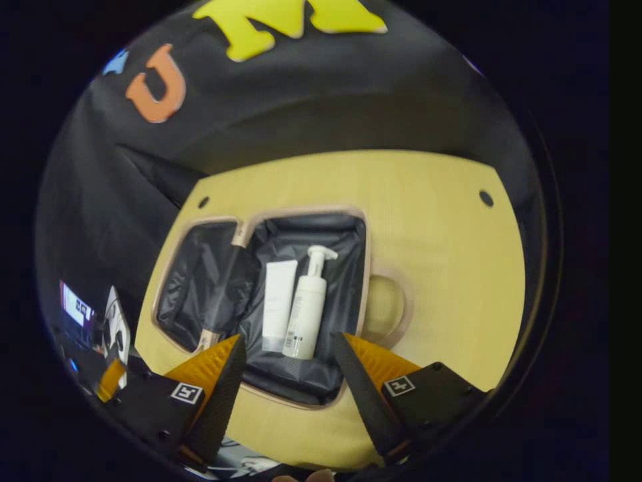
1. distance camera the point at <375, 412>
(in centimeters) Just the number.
6.3
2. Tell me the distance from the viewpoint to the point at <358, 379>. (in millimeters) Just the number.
91
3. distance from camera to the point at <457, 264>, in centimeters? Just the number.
33.3
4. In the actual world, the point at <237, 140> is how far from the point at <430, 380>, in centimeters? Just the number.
71.7
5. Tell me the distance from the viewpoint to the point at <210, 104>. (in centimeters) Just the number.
44.0
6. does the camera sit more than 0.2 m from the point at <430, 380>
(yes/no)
no
